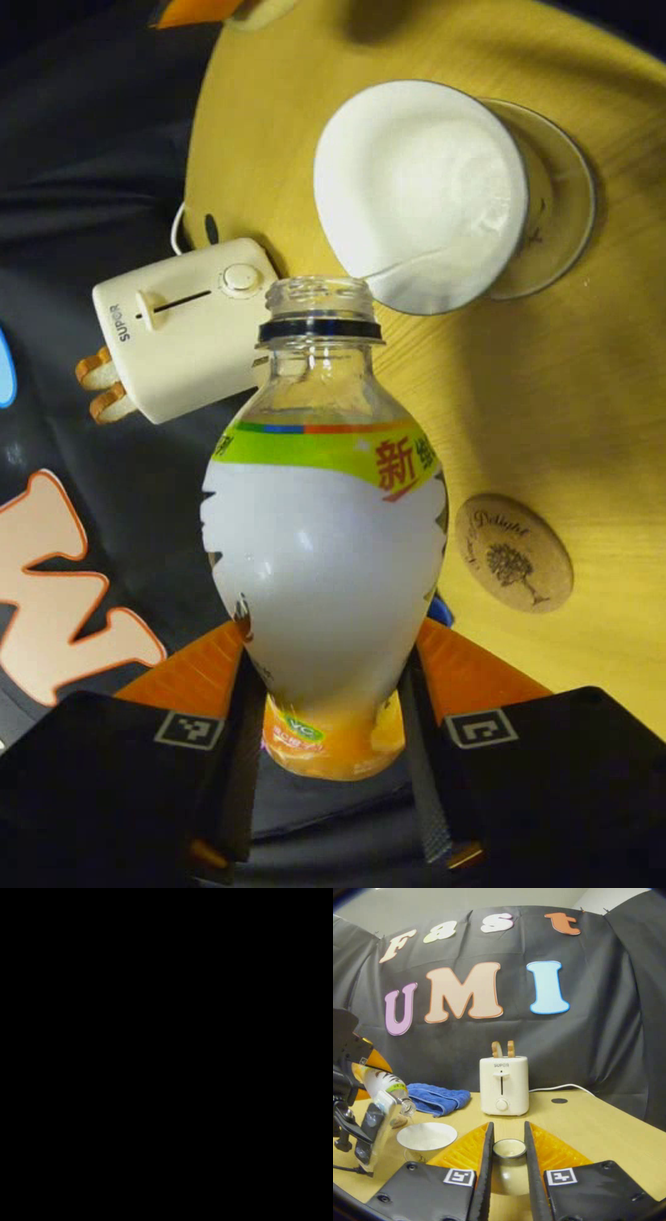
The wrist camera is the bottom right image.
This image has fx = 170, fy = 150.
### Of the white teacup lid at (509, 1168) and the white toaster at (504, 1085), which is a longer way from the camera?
the white toaster

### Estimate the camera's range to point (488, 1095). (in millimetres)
456 mm

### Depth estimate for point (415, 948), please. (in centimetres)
80.8 cm

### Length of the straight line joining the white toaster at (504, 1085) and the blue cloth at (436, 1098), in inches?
9.0 in

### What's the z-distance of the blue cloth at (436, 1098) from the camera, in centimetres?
48.7 cm

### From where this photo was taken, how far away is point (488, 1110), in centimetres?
45.4 cm

